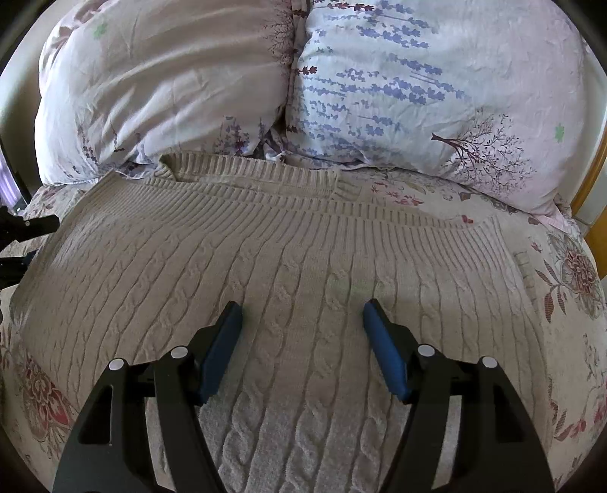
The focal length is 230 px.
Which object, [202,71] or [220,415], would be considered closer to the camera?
[220,415]

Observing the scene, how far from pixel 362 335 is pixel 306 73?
0.223m

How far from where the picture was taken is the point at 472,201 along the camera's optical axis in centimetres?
21.1

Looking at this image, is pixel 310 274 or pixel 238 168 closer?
pixel 310 274

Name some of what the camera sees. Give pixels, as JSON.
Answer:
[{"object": "cream cable-knit sweater", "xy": [265, 265]}]

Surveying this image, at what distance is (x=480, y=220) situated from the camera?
19.2 cm

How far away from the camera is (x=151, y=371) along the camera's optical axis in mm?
60

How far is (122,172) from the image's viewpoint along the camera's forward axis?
0.223 meters

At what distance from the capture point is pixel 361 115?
0.186 meters

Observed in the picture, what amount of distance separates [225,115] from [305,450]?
0.247m

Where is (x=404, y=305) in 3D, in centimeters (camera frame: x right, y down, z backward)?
(5.4, 3.0, -11.5)

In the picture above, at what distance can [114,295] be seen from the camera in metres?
0.104

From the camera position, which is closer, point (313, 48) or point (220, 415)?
point (220, 415)

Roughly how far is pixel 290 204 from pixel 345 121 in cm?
9.7

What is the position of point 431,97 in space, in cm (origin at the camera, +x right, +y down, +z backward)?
(11.4, -13.4, -15.3)

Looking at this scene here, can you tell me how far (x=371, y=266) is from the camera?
0.443 ft

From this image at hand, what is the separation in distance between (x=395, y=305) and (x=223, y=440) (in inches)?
4.18

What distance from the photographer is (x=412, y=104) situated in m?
0.164
